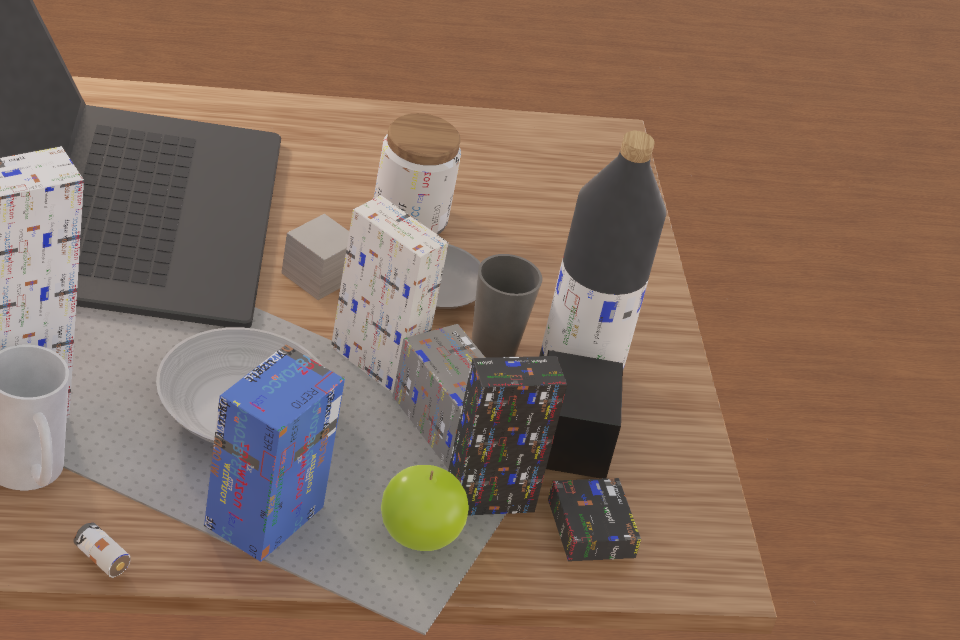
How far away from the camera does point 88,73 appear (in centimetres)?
399.9

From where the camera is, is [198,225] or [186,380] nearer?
[186,380]

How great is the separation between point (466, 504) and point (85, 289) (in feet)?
1.595

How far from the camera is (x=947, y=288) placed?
154.79 inches

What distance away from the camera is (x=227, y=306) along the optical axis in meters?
2.260

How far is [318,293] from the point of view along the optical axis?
2.307 meters

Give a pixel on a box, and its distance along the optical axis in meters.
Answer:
(587,416), 2.128 meters

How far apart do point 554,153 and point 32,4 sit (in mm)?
626

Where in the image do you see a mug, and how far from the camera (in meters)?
[32,416], 1.974 meters

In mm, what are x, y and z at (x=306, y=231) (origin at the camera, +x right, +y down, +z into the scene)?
(-183, -93, 2308)

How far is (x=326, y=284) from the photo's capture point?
7.572 feet

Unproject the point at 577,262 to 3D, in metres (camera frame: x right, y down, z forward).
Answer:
(0.095, -0.056, 2.147)

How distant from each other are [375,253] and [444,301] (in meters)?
0.210

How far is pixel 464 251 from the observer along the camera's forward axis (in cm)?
238.3

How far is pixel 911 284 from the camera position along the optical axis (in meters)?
3.923

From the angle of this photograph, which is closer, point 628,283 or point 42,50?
point 628,283

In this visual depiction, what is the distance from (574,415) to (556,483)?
6.8 centimetres

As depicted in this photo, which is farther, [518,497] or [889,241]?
[889,241]

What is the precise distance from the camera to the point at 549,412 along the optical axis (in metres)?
2.033
